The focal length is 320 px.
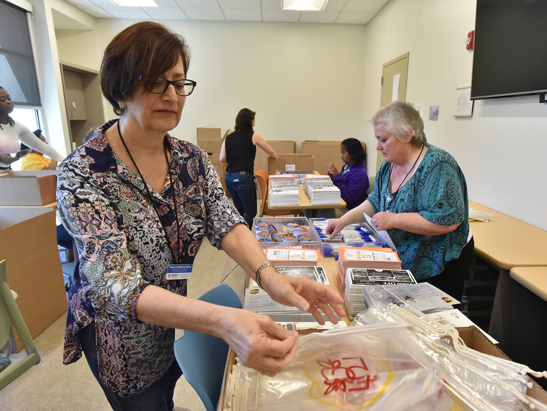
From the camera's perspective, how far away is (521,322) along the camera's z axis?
172 centimetres

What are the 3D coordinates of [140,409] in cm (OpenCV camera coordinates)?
(-43, 66, 105)

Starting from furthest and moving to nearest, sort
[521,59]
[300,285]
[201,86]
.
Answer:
[201,86] > [521,59] > [300,285]

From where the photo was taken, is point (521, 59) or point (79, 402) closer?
point (79, 402)

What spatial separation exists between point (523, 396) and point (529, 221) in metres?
2.08

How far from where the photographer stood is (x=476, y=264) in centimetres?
206

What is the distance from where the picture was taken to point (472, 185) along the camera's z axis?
280cm

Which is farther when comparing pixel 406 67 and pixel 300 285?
pixel 406 67

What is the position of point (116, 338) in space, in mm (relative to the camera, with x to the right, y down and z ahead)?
(-457, 385, 941)

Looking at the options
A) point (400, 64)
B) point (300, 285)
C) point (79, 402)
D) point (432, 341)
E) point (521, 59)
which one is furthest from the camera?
point (400, 64)

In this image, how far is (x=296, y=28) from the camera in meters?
5.73

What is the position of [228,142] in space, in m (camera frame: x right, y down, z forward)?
(-0.52, -0.74, 3.79)

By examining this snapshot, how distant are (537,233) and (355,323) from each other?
1871mm

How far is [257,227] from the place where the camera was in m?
1.87

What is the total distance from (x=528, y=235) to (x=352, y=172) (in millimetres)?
1774

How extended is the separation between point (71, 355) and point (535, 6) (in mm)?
3001

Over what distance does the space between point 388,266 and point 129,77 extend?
42.8 inches

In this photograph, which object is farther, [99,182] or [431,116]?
[431,116]

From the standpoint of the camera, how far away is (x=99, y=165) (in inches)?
33.9

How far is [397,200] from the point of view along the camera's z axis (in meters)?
1.69

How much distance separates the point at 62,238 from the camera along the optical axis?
2963 millimetres

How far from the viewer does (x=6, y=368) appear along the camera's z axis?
1.51 meters

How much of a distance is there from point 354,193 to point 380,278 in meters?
2.40
